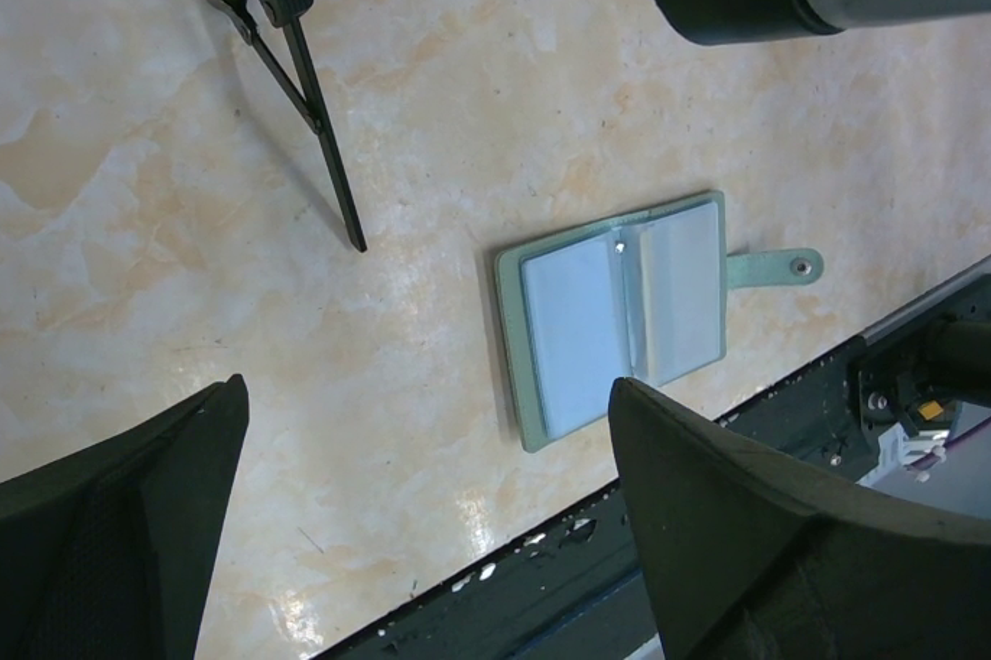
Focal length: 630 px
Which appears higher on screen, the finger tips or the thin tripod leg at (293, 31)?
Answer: The thin tripod leg at (293, 31).
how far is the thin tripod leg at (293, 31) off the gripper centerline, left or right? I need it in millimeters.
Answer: Left 39 mm.
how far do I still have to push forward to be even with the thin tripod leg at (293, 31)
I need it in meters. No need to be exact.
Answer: Approximately 0.10 m.
